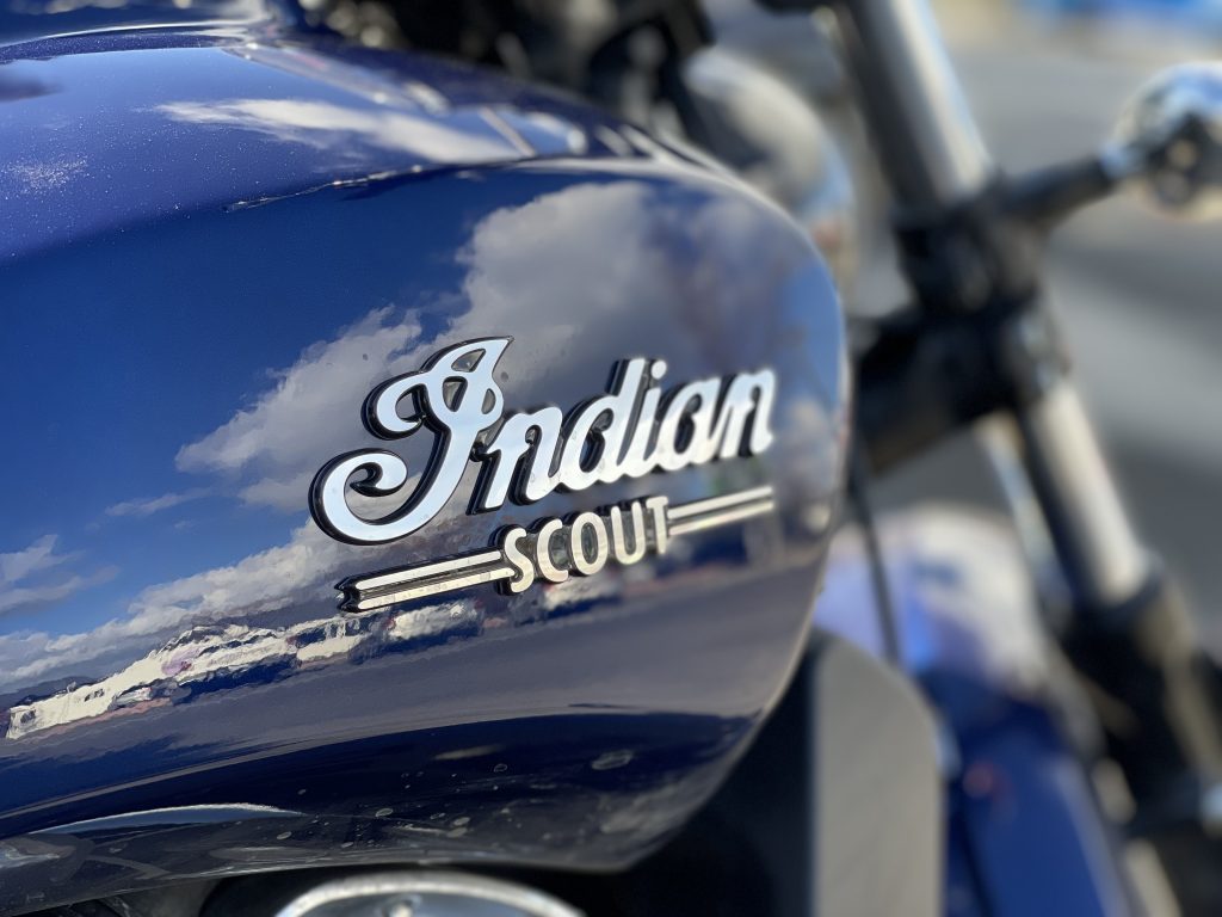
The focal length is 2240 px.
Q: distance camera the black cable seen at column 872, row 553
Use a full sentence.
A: The distance between the lens and the black cable seen at column 872, row 553 is 1.061 m.
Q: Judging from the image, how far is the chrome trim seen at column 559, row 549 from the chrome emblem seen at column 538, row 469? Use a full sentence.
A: The vector from the chrome trim seen at column 559, row 549 to the chrome emblem seen at column 538, row 469 has a length of 0.026 m.
